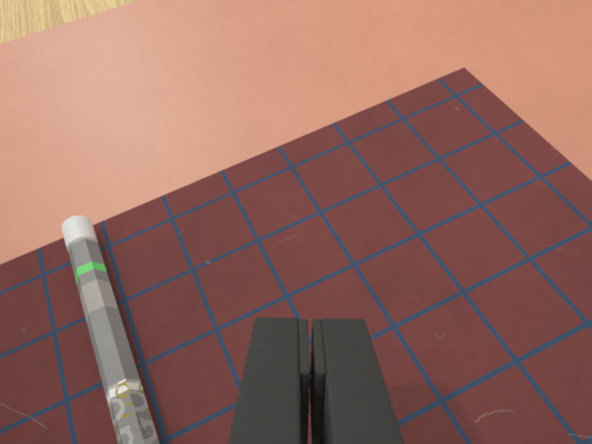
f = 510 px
Q1. is the camera less than 4 inches away from pixel (248,55)
Answer yes or no.
A1. No.

Q2. How far does pixel (42,236) lie from the point of view of this shot?
A2. In camera coordinates, pixel (42,236) has a depth of 7.4 inches.

Q3. Distance from camera to the pencil at (108,336): does it exceed 2.9 inches? Answer yes or no.
A3. Yes.

Q4. Is it the case that pixel (438,350) is closer to the camera than pixel (157,129)? Answer yes or no.
A4. Yes.

Q5. What is the distance between the camera and pixel (120,82)?
A5. From the viewpoint of this photo, pixel (120,82) is 9.2 inches away.

Q6. Could you estimate how far pixel (343,45) is from the camera?
A6. Along the camera's viewing axis, pixel (343,45) is 9.1 inches out.

